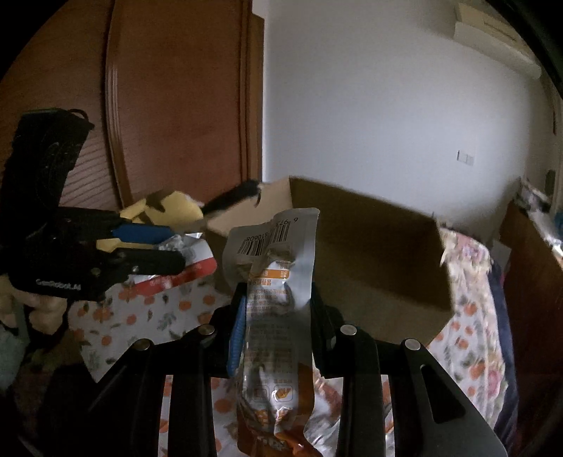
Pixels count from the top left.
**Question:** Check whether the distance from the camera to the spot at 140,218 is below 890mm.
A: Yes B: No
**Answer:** A

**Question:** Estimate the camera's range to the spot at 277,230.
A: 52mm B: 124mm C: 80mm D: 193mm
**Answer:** B

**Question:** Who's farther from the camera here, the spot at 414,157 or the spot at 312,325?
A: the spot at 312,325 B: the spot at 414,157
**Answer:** B

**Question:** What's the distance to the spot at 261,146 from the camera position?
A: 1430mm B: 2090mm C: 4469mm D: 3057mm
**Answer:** B

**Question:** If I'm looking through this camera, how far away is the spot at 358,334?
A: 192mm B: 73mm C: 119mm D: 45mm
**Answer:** B

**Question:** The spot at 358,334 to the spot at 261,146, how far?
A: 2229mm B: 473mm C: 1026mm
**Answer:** A

